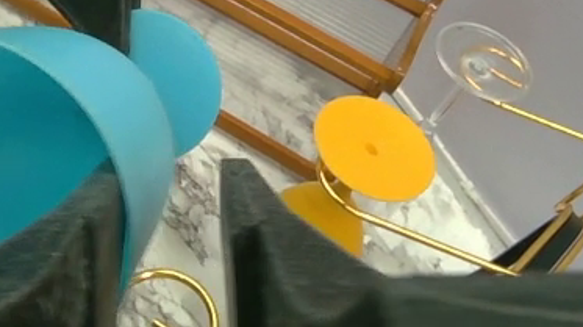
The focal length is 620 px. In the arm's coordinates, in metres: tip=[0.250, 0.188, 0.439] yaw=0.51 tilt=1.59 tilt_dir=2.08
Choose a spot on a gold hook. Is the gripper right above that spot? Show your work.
Gold hook: pixel (153, 276)
Spot straight below the gripper: (167, 187)
Gap right in the image ≈ 0.068 m, ignoring height (the point only appears left of the landing spot because of the viewpoint)
Gap up in the image ≈ 0.160 m, ignoring height (the point only appears below the landing spot because of the viewpoint)
Image right, in the arm's axes = (cos(yaw), sin(yaw)) = (cos(0.51), sin(0.51)) = (0.873, 0.488)
Image up, in the arm's axes = (-sin(yaw), cos(yaw)) = (-0.488, 0.873)
Move = gap right × image right + gap up × image up = 0.068 × (0.873, 0.488) + 0.160 × (-0.488, 0.873) = (-0.019, 0.173) m
New position = tip + move = (0.250, 0.188) + (-0.019, 0.173) = (0.231, 0.361) m
Distance to move = √((-0.019)² + 0.173²) = 0.174 m
Lined up (within 0.02 m)? 0.174 ≥ 0.02, so no
